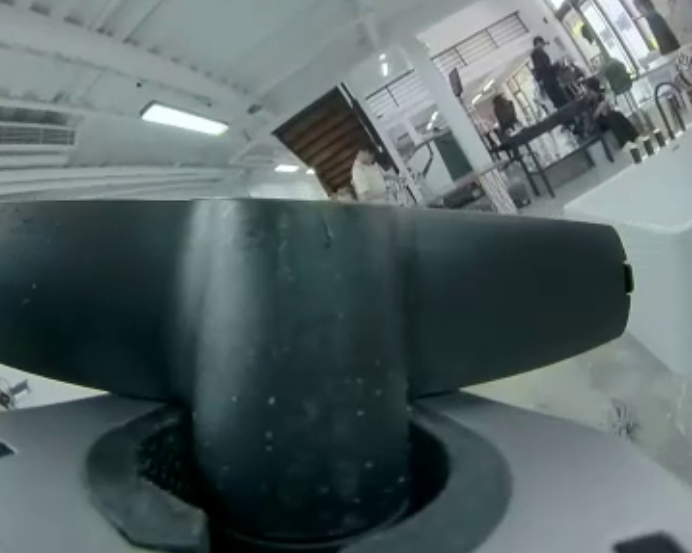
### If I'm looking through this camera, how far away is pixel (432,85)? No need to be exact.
304 cm

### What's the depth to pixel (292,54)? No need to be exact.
247 cm

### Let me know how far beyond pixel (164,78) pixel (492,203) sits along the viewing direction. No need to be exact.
163 cm

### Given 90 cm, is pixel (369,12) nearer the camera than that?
No

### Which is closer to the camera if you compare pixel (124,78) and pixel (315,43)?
Pixel (124,78)

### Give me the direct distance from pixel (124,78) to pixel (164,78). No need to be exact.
32 cm

